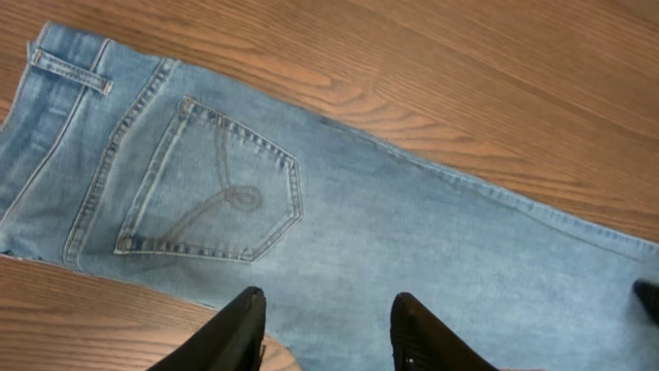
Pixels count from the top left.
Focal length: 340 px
For pixel column 208, row 214 and pixel column 499, row 113, which is farther from the camera?
(1) pixel column 208, row 214
(2) pixel column 499, row 113
2
Find the depth of pixel column 449, row 158.
(1) 18.7 cm
(2) 8.9 cm
(3) 81.6 cm
(4) 39.1 cm
4
Find out if pixel column 299, row 292 is farther than 14 cm from the camera
(1) No
(2) Yes
2
Depth to pixel column 490, row 228, please.
(1) 40.6 cm
(2) 57.7 cm
(3) 28.6 cm
1
Not the pixel distance, the real one: how far is pixel column 217, row 215 from pixel column 459, row 184?
(1) 128.7 cm
(2) 45.8 cm
(3) 76.8 cm
(4) 27.3 cm
4
Tell me the distance from the camera to pixel column 217, row 215.
(1) 89.7 cm
(2) 54.0 cm
(3) 32.6 cm
(4) 148.9 cm
3
